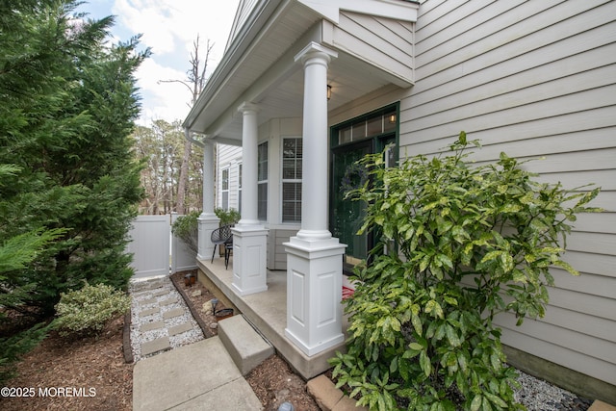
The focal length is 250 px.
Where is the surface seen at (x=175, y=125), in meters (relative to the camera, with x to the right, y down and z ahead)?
(-7.93, -4.79, 14.73)

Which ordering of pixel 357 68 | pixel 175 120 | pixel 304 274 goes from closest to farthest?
pixel 304 274 → pixel 357 68 → pixel 175 120

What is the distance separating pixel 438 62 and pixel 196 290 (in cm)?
509

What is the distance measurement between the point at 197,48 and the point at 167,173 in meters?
7.20

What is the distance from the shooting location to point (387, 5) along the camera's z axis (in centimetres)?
261

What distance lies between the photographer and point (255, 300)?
123 inches

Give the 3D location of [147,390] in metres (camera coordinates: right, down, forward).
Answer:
(-1.34, 1.54, 2.05)

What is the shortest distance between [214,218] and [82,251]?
2.23 m

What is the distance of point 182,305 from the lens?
3.94 m

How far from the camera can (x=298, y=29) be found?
231cm

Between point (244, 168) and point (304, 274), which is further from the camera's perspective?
point (244, 168)

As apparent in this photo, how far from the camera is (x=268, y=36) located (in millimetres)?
2404

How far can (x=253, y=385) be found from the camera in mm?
2133

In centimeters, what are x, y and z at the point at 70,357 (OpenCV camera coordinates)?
(-244, 156, 252)

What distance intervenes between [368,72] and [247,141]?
1830 mm

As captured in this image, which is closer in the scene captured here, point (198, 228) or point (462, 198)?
point (462, 198)

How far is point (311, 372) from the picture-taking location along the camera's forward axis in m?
2.04

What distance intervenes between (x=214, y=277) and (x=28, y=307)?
2.22m

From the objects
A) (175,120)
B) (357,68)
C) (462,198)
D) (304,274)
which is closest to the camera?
(462,198)

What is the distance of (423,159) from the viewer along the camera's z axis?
2088 mm

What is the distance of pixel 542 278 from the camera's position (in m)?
2.06

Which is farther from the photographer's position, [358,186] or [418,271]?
[358,186]

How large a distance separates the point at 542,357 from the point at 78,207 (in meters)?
4.54
